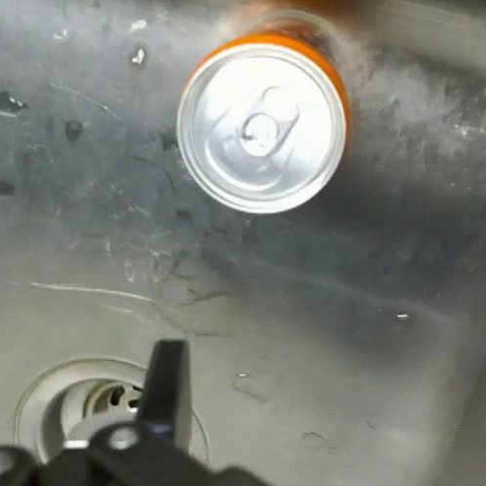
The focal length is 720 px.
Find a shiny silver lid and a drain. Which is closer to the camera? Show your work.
Shiny silver lid: at (262, 116), depth: about 22.8 cm
Drain: at (82, 396), depth: about 40.9 cm
Compare the depths: 22.8 < 40.9
Answer: shiny silver lid
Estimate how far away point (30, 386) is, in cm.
40.7
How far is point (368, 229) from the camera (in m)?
0.343
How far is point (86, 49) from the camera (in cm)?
32.8
